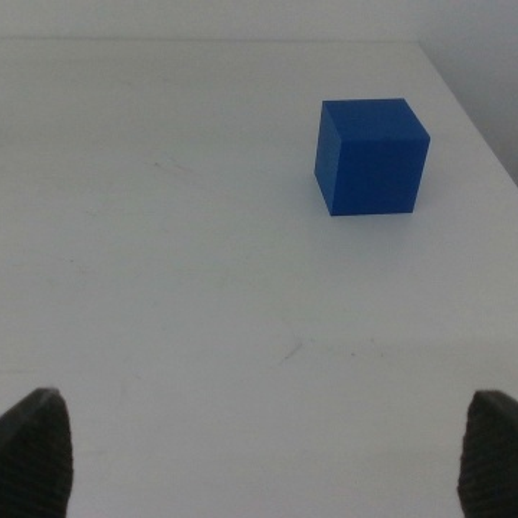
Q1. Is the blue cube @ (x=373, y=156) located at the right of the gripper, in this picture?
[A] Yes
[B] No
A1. A

